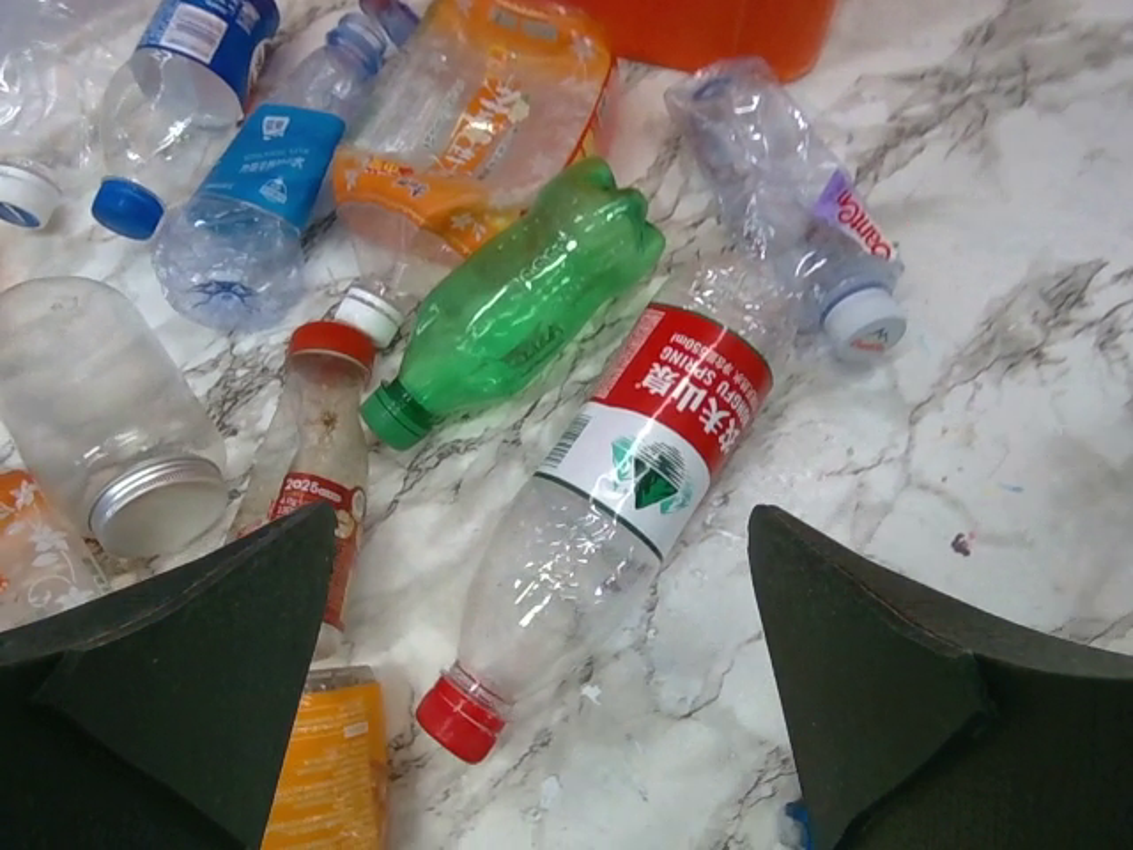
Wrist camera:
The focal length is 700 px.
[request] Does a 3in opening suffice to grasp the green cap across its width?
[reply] Yes
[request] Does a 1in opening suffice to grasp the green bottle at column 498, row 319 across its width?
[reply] No
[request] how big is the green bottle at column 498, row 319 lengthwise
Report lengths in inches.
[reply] 6.2in
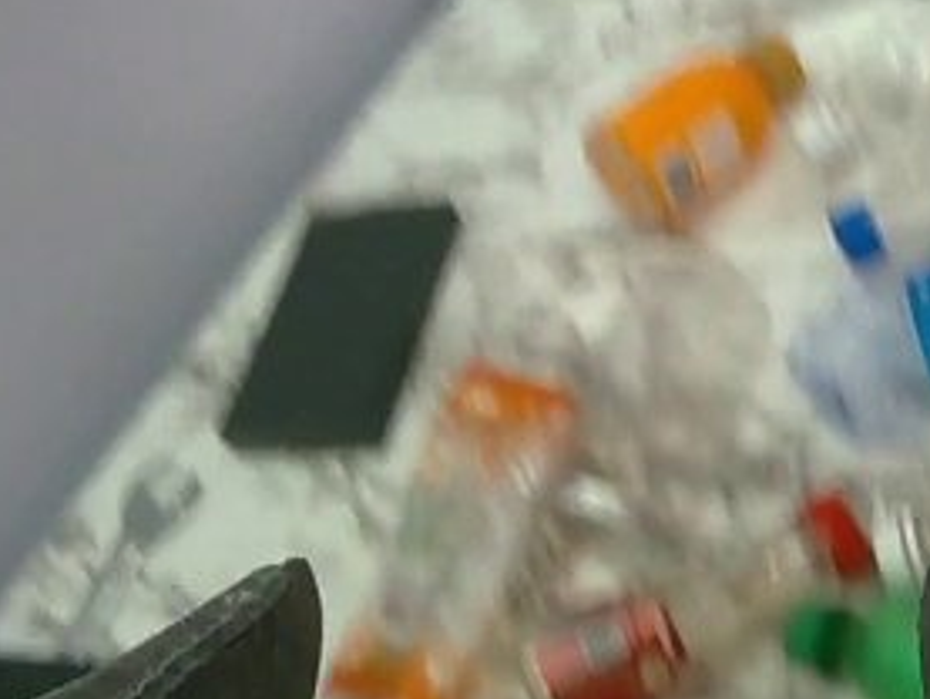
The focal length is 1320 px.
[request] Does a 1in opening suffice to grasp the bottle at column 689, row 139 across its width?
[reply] No
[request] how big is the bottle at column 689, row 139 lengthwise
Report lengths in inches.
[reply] 4.8in
